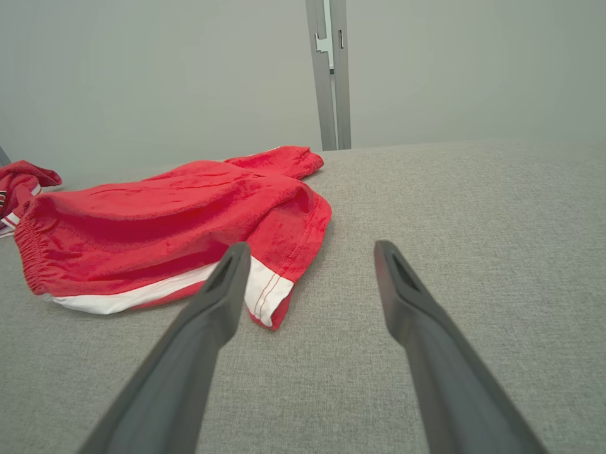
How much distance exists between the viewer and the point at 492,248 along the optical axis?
0.268 m

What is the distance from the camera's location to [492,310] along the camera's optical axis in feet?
0.735

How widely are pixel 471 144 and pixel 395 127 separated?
0.317m

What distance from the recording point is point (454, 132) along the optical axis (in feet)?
2.435

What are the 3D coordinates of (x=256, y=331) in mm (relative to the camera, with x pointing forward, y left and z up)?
(234, 35, -79)

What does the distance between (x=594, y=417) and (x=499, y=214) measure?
18.3cm

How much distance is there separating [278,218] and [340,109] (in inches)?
22.56

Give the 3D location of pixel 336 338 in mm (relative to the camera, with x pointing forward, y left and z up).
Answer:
(222, -24, -80)

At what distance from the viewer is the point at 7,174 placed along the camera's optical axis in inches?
17.23

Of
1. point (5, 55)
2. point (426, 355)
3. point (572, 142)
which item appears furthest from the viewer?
point (5, 55)

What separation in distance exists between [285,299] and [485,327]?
14.4 centimetres

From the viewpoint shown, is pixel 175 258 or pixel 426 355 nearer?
pixel 426 355

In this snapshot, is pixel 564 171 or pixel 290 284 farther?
pixel 564 171

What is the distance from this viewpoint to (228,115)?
0.784 m

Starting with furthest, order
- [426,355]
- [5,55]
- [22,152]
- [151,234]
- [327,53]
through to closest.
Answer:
[22,152] > [5,55] > [327,53] > [151,234] > [426,355]

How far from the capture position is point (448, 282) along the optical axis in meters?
0.246

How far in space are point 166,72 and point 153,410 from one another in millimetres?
850

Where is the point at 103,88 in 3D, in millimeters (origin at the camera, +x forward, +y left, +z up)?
(773, 511, 355)

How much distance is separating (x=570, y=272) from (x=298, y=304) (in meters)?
0.215

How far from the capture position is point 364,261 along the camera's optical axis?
27.2 centimetres

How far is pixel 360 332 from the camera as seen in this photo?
0.730ft

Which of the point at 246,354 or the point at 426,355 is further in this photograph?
the point at 246,354

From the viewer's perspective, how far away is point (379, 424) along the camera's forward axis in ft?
0.597
